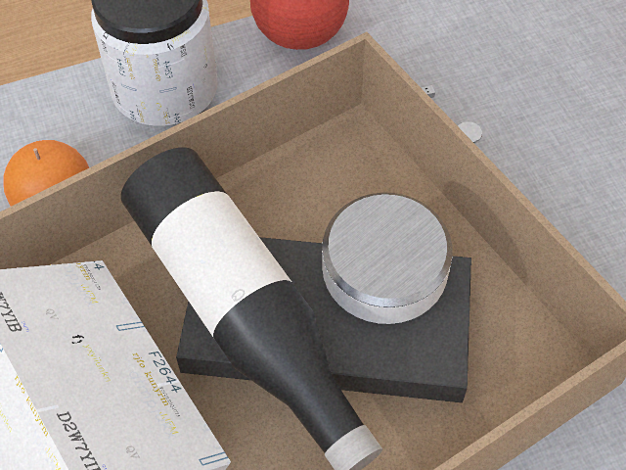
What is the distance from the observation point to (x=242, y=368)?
584 mm

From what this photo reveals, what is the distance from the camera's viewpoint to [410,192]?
0.727 m

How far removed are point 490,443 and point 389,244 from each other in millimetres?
148

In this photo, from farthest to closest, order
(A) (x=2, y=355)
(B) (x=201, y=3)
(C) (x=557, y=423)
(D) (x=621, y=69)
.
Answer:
(D) (x=621, y=69)
(B) (x=201, y=3)
(C) (x=557, y=423)
(A) (x=2, y=355)

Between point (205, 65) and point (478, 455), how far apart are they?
362 millimetres

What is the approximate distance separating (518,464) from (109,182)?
0.330 m

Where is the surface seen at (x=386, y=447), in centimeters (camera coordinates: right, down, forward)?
(4.7, 13.6, 61.7)

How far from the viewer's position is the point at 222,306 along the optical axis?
22.92 inches

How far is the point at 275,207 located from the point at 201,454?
0.741 feet

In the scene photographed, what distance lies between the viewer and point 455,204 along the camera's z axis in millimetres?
716

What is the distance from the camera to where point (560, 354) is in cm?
65.3

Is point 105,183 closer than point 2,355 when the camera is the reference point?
No

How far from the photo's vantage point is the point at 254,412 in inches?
24.82

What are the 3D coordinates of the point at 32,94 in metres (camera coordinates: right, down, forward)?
(-0.228, -0.114, 0.785)

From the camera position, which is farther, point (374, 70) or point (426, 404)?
point (374, 70)

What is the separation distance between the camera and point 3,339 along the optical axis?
0.540 m

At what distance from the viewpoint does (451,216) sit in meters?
0.714

